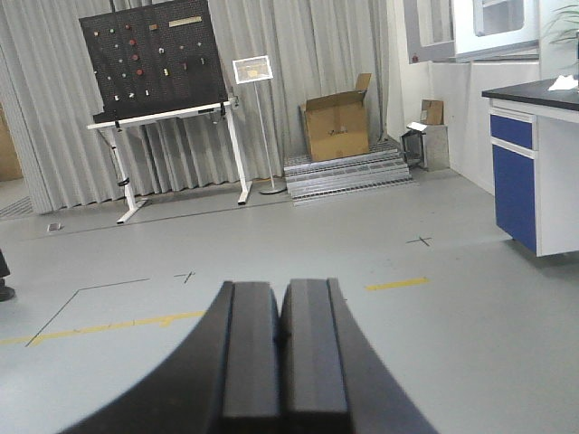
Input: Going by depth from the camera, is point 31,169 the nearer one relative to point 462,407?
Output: No.
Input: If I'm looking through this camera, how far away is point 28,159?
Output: About 4.39 m.
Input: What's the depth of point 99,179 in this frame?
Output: About 4.41 m.
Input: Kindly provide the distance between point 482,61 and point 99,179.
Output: About 3.51 m.
